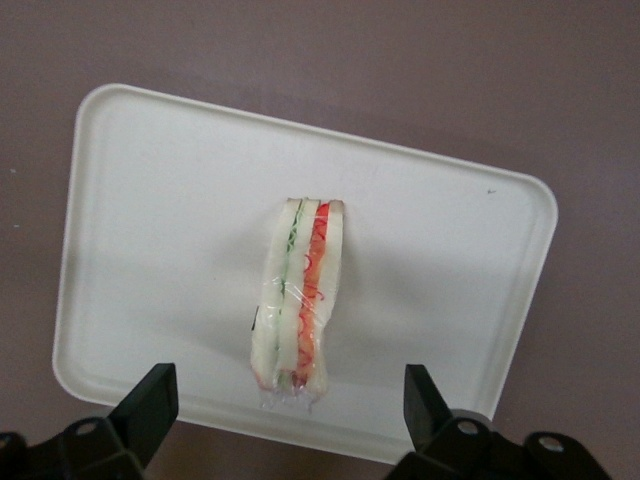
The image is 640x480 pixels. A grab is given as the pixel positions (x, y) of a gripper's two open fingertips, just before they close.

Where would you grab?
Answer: [[247, 292], [348, 303]]

